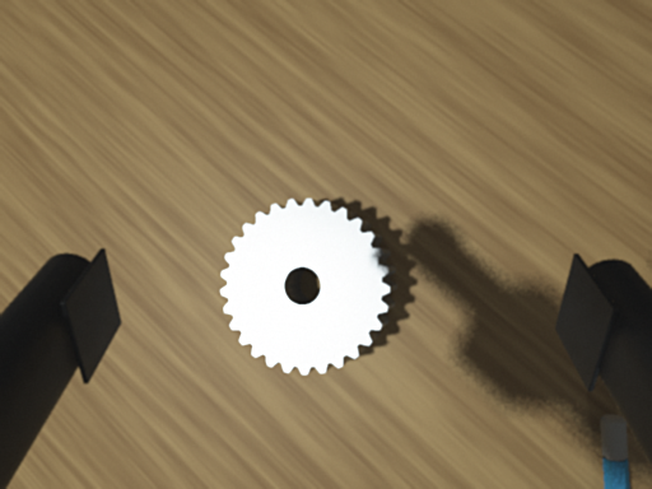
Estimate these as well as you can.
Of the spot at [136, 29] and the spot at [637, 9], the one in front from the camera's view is the spot at [637, 9].
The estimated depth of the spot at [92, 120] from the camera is 234 mm.
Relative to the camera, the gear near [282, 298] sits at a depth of 191 mm.
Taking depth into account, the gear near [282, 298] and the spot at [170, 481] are 93 mm apart.
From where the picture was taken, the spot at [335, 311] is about 186 mm away.
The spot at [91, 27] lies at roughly 235 mm from the camera.
